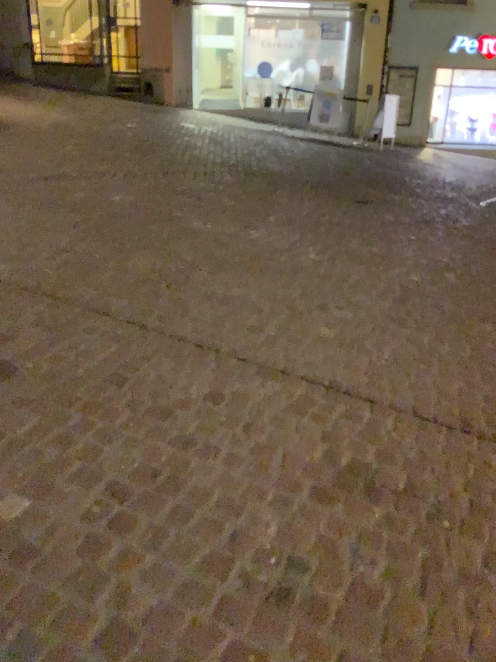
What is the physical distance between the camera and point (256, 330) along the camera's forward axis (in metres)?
3.10

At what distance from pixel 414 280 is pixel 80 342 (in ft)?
7.88

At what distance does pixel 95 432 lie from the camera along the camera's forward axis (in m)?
2.16

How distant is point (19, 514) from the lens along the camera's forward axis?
1768 mm

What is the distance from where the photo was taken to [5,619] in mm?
1456

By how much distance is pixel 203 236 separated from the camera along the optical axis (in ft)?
14.8

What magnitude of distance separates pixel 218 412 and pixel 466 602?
3.54 feet

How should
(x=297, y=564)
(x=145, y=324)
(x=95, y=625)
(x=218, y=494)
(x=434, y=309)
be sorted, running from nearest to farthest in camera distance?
(x=95, y=625), (x=297, y=564), (x=218, y=494), (x=145, y=324), (x=434, y=309)

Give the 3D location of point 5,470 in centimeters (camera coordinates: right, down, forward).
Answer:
(-76, 43, 194)

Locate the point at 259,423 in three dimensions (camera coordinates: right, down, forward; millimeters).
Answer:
(43, 348, 2318)

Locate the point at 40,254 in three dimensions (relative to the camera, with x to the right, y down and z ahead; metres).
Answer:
(-1.27, -0.47, 3.74)

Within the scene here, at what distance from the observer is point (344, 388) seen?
2638mm

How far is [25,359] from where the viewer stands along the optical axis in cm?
257

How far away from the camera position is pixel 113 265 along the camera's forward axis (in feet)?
12.2

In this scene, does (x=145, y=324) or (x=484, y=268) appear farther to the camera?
(x=484, y=268)

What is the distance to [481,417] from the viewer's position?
2.54m

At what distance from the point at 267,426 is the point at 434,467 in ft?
2.01

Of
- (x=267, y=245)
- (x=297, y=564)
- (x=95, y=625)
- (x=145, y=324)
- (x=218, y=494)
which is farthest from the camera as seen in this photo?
(x=267, y=245)

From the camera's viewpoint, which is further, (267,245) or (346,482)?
(267,245)

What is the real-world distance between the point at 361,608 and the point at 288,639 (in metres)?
0.22

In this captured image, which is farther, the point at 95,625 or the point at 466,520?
the point at 466,520

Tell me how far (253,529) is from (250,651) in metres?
0.40

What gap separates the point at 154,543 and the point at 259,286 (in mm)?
2189
